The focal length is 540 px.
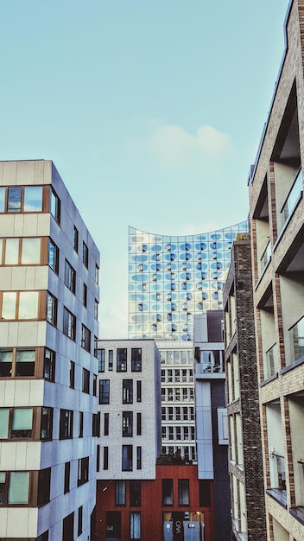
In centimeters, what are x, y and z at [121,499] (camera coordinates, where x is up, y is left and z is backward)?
(-2045, 274, -4838)

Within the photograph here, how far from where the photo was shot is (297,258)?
14.0 metres

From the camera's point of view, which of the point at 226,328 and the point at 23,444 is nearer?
the point at 23,444

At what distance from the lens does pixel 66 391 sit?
86.4 feet

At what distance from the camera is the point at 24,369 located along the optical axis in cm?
2228

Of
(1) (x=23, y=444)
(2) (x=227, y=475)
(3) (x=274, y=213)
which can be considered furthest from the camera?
(2) (x=227, y=475)

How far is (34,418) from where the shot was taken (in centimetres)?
2177

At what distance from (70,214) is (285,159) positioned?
14.4 meters

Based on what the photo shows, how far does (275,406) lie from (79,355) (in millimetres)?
14471

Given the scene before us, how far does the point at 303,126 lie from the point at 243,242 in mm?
13416

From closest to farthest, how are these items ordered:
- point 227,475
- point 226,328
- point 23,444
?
point 23,444
point 226,328
point 227,475

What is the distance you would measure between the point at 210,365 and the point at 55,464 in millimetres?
23471

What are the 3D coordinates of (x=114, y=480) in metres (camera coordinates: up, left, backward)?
(-18.99, 3.39, -48.81)

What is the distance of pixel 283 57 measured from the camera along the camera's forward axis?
12758 mm

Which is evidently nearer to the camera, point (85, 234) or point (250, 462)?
point (250, 462)

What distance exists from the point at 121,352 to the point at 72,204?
86.1ft

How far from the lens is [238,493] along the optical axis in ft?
84.8

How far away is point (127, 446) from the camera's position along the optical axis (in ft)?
161

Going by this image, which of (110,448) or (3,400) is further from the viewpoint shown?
(110,448)

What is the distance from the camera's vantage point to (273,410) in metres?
18.0

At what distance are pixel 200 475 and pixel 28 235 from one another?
30.7 meters

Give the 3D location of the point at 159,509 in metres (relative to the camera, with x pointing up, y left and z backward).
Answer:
(-21.18, -0.65, -47.94)

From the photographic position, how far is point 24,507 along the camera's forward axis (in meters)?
20.8
